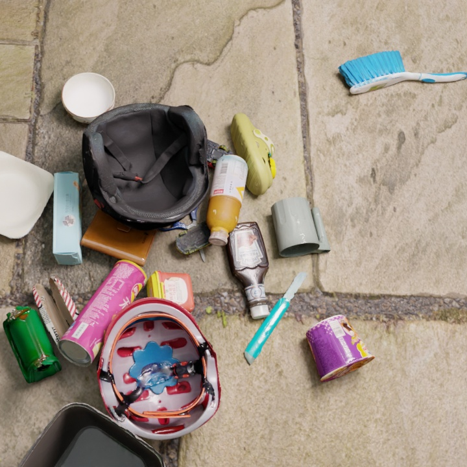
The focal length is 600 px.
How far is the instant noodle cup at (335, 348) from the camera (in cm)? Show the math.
Opposite edges: (323, 320), (349, 373)
Real size across the view ≈ 11.3 cm
Size in pixels = √((349 - 323)² + (373 - 320)²) = 59 px
Distance from the camera = focal length × real size / size in pixels = 600 × 11.3 / 59 = 114.9 cm
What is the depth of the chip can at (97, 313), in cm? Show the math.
Opposite edges: (137, 264), (69, 360)
Real size across the view ≈ 21.8 cm
Size in pixels = √((137 - 69)² + (360 - 264)²) = 118 px
Distance from the camera = focal length × real size / size in pixels = 600 × 21.8 / 118 = 110.8 cm
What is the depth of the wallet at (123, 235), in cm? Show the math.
Opposite edges: (88, 226), (149, 249)
Real size across the view ≈ 13.1 cm
Size in pixels = √((149 - 88)² + (249 - 226)²) = 65 px
Distance from the camera = focal length × real size / size in pixels = 600 × 13.1 / 65 = 120.9 cm
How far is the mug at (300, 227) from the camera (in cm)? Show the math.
Opposite edges: (294, 197), (304, 255)
Real size across the view ≈ 12.2 cm
Size in pixels = √((304 - 294)² + (255 - 197)²) = 59 px
Distance from the camera = focal length × real size / size in pixels = 600 × 12.2 / 59 = 124.1 cm
